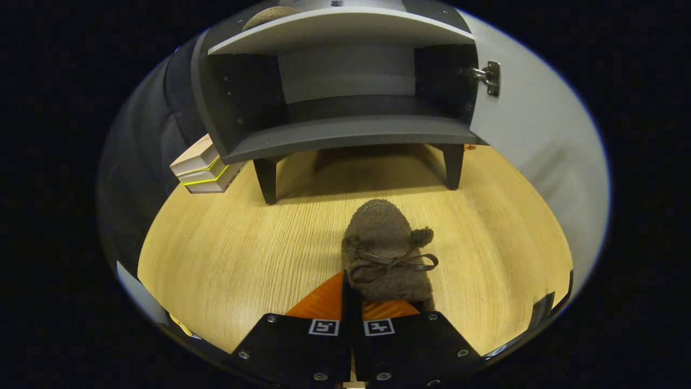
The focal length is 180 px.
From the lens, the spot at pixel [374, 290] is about 3.9 in away.
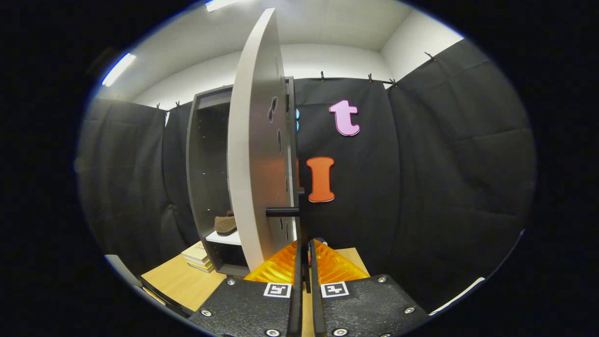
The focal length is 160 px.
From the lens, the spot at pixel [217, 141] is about 25.7 in away.
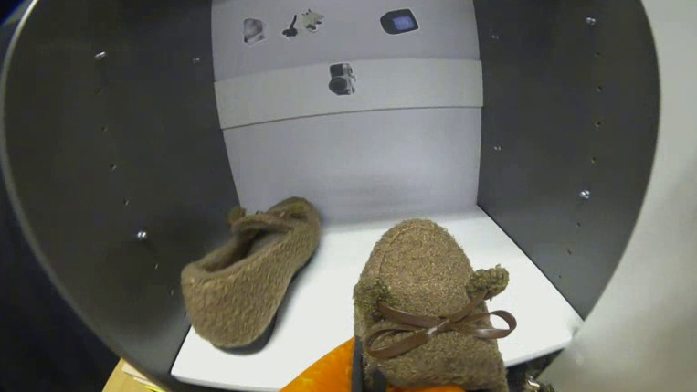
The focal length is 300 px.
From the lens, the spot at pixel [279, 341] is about 8.2 in away.
